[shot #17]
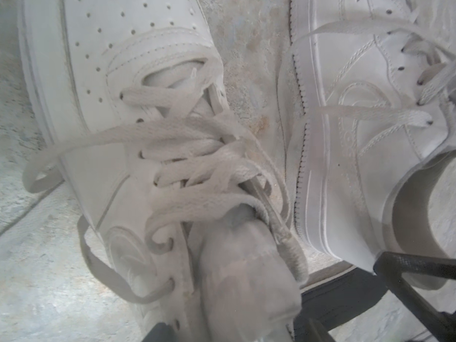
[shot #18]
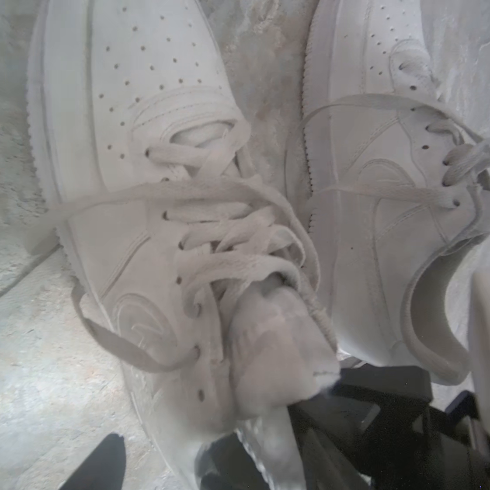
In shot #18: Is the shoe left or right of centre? right
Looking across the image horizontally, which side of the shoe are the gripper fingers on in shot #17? left
